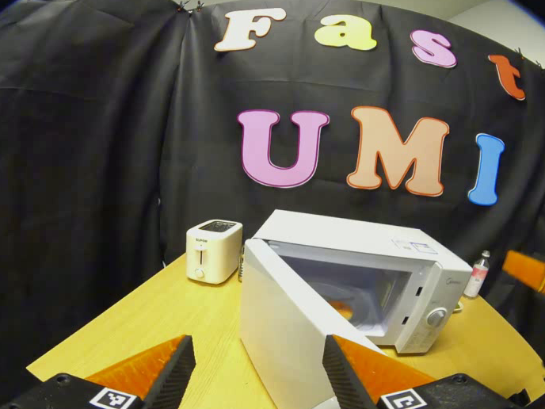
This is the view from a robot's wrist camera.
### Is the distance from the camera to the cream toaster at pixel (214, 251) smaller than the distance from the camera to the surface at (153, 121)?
Yes

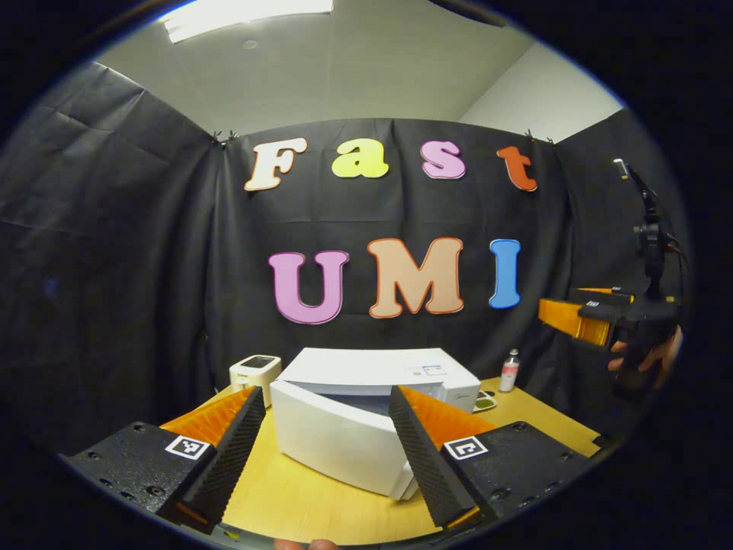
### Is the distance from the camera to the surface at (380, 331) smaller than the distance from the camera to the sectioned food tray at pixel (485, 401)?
No

